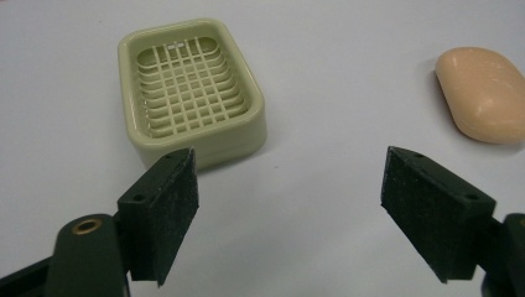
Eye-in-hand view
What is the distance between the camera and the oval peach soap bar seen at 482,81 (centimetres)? 19 centimetres
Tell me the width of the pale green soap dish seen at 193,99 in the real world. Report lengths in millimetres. 84 millimetres
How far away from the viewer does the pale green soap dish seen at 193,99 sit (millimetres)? 189 millimetres
